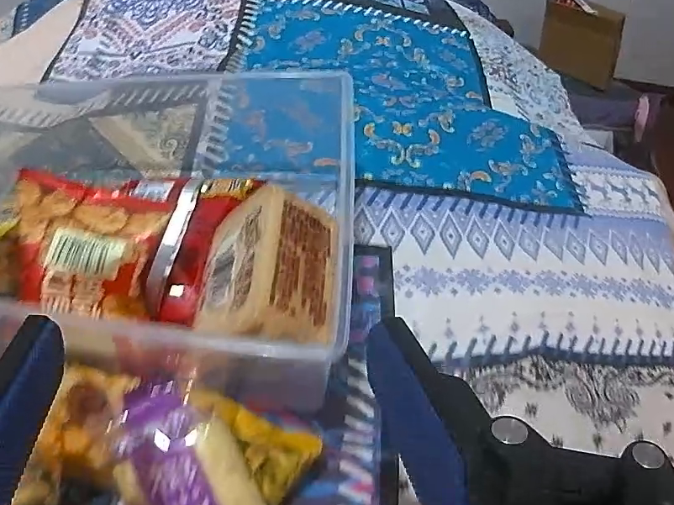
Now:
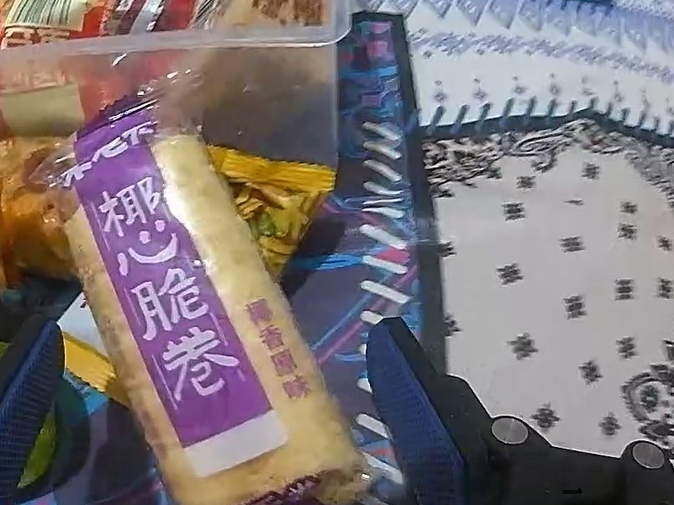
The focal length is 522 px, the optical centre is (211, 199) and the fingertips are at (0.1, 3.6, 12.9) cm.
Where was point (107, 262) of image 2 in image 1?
out of view
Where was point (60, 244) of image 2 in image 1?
[106, 476]
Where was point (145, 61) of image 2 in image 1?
[181, 350]
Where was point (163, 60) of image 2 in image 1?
[196, 352]
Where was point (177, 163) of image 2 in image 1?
[209, 451]
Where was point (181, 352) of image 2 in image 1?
out of view
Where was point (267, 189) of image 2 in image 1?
[270, 448]
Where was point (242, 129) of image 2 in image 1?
[251, 392]
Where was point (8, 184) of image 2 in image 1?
[57, 417]
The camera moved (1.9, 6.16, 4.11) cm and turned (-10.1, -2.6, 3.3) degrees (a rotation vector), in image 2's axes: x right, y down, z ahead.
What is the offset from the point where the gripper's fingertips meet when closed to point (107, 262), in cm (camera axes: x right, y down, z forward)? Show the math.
In image 1: out of view, so can't triangulate
Estimated depth ~ 12.3 cm
Right of the camera = (x - centre x) * depth / focal length = (107 - 211) * 12.3 / 522 = -2.5 cm
Down from the camera = (y - centre y) * depth / focal length = (262 - 199) * 12.3 / 522 = 1.5 cm
From the fingertips = (right, down, depth) - fingertips = (-2.5, 1.5, 12.3) - (0.1, 3.6, 12.9) = (-2.6, -2.1, -0.6) cm
Between the fingers? no
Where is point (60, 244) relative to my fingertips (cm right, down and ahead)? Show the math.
In image 1: (106, 476)
Lens distortion: too large to triangulate
Estimated depth ~ 15.9 cm
Right of the camera ~ -4.8 cm
Down from the camera ~ 1.4 cm
From the fingertips = (right, down, depth) - fingertips = (-4.8, 1.4, 15.9) - (0.1, 3.6, 12.9) = (-4.9, -2.2, 3.0) cm
Between the fingers? no
